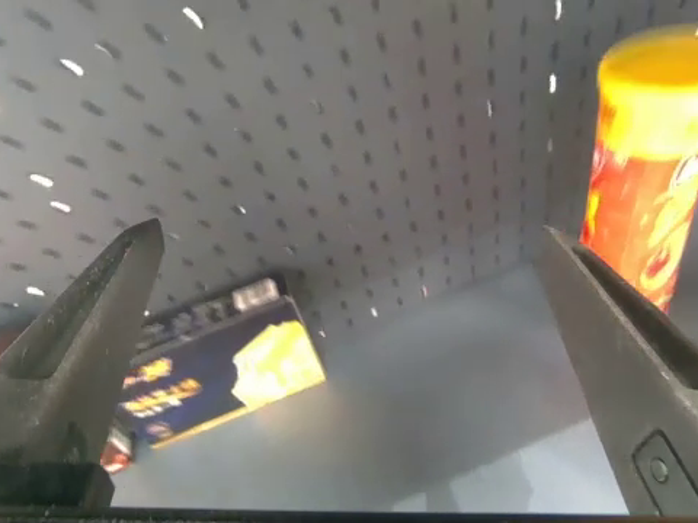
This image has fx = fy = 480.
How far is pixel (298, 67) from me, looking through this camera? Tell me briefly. I'd estimate 0.290 metres.
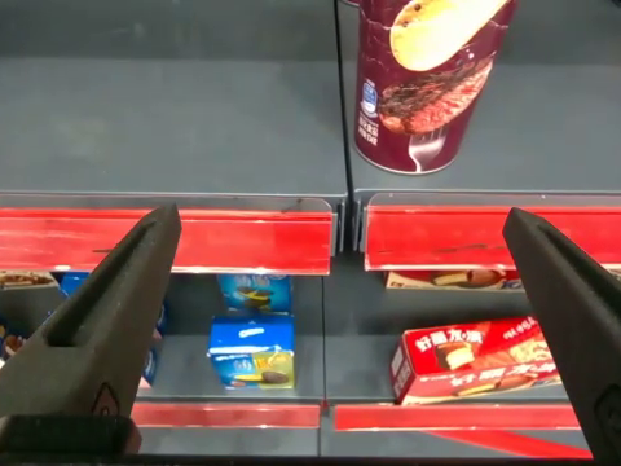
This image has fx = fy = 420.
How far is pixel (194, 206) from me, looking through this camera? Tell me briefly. I'd estimate 0.237 metres.
